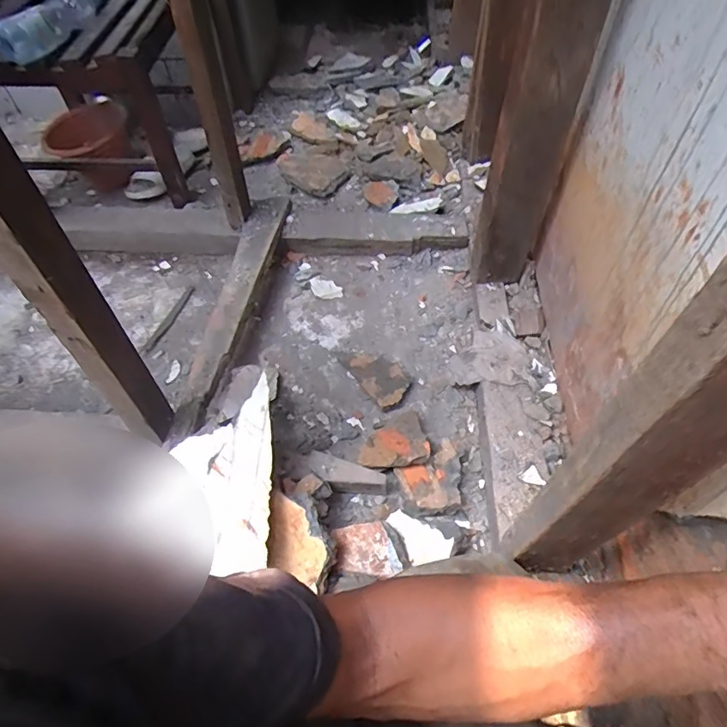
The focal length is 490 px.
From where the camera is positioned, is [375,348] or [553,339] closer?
[553,339]

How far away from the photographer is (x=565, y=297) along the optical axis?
1016 millimetres

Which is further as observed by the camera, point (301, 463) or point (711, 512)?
point (301, 463)

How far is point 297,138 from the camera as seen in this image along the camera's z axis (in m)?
1.679

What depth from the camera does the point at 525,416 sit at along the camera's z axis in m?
0.985

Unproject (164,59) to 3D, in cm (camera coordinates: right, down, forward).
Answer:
(-61.2, -93.4, 155.4)

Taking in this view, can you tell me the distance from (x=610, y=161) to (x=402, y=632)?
830 mm

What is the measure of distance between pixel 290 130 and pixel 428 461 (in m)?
1.276

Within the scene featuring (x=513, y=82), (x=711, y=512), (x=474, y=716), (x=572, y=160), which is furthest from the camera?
(x=572, y=160)

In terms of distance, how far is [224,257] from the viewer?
137.8cm

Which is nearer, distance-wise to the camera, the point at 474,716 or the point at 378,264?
the point at 474,716

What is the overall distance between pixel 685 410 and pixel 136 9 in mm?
1647

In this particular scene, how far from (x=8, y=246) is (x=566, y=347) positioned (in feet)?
3.072

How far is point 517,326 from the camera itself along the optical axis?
114.0cm

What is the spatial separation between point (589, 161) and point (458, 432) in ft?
1.903

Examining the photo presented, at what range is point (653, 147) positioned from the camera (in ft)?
2.247

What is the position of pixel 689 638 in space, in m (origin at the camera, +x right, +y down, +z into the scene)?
(0.183, 0.154, 0.267)

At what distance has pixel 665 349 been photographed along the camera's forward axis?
35.5 centimetres

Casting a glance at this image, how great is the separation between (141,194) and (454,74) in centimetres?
117.1

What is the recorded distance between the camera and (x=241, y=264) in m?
1.231

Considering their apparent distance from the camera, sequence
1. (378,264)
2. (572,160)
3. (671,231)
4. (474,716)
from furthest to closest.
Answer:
(378,264), (572,160), (671,231), (474,716)

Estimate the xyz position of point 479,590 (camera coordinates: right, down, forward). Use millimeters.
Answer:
(75, 148, 312)

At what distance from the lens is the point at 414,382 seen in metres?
1.115
